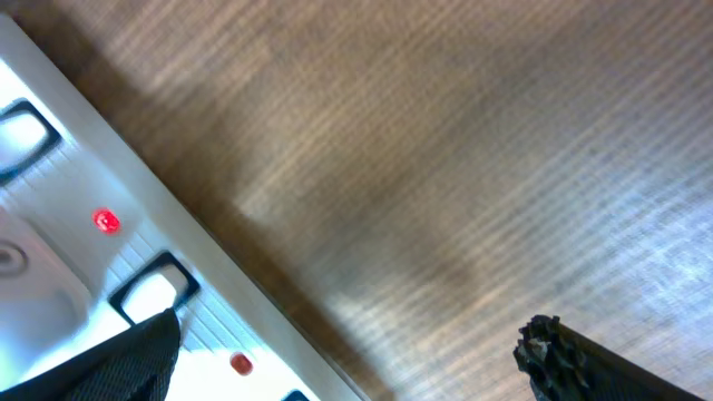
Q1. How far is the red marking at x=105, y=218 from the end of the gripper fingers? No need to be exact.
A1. 7 centimetres

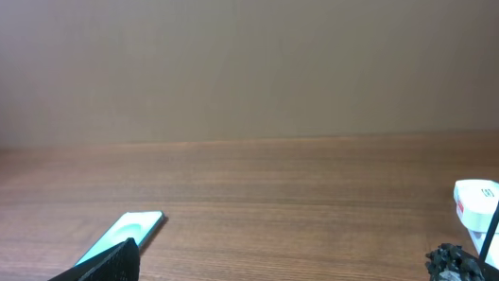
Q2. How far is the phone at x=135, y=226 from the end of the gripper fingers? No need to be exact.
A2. 39 centimetres

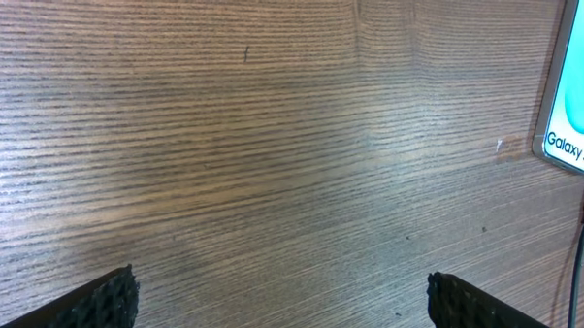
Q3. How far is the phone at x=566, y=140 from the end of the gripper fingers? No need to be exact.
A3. 24 centimetres

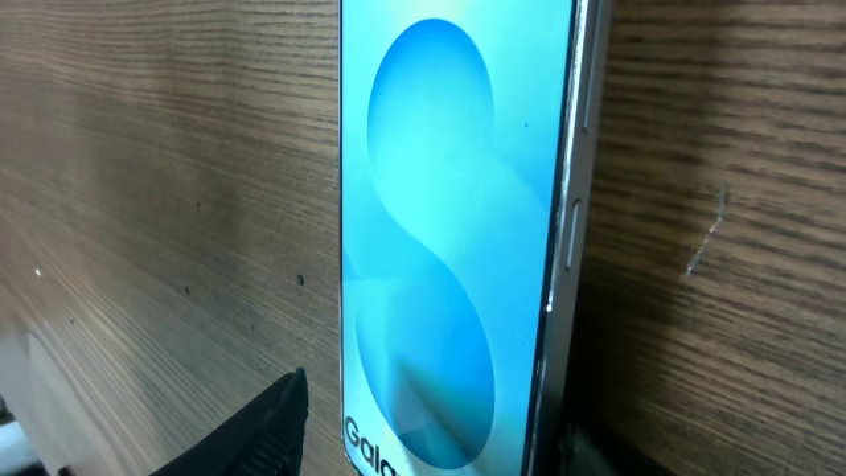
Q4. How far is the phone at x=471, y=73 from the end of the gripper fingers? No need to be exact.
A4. 7 centimetres

